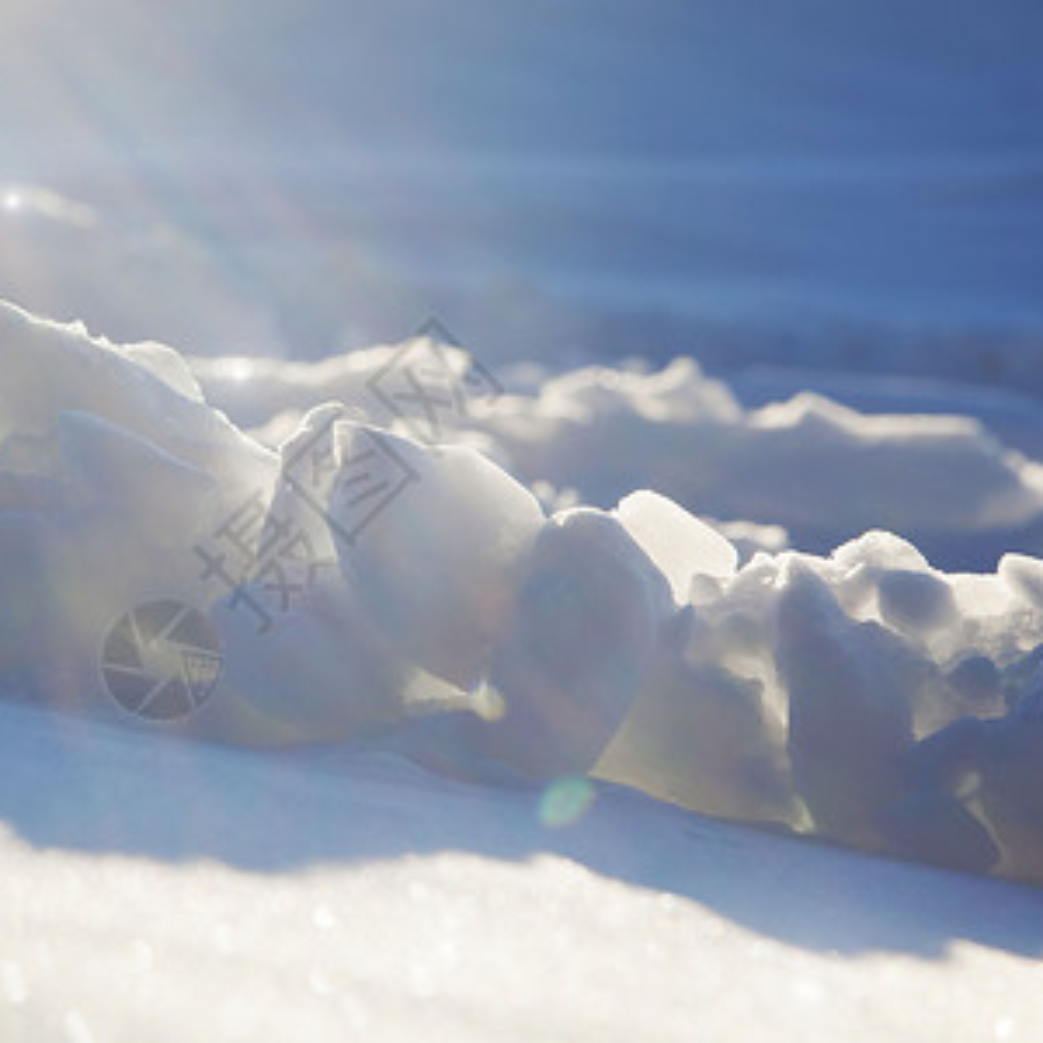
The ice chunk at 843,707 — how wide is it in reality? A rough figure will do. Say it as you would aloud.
seven centimetres
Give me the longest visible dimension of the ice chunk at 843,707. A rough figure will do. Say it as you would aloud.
thirteen centimetres
